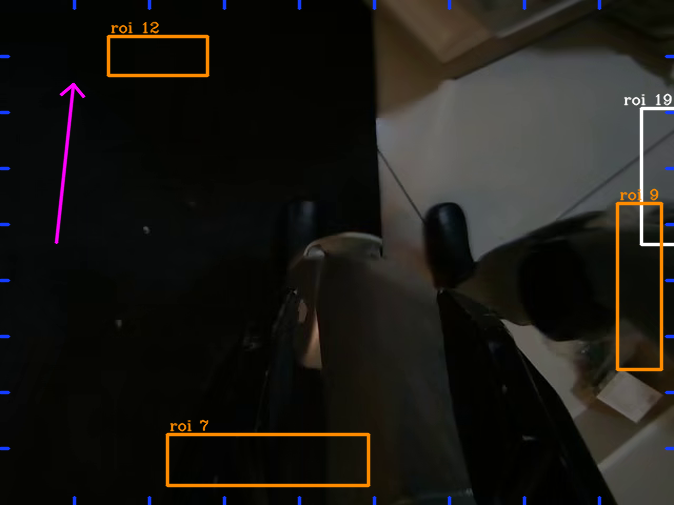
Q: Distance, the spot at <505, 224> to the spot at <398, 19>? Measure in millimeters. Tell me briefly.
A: Best guess: 361 mm.
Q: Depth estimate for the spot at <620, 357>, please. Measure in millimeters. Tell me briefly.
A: 697 mm, roughly.
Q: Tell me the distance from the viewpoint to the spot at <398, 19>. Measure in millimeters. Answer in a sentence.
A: The spot at <398, 19> sits about 600 mm away.
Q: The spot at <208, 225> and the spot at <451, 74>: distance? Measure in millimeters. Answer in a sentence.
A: The distance is about 429 mm.
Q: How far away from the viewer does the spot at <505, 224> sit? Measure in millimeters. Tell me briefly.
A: Close to 702 mm.
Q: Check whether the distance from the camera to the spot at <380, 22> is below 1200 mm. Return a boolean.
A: true
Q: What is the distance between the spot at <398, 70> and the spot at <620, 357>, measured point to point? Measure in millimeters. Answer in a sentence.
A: I get 595 mm.
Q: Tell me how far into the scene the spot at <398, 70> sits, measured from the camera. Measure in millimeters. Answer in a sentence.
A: Its depth is about 622 mm.
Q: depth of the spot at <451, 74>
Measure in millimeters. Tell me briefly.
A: Maybe 638 mm.
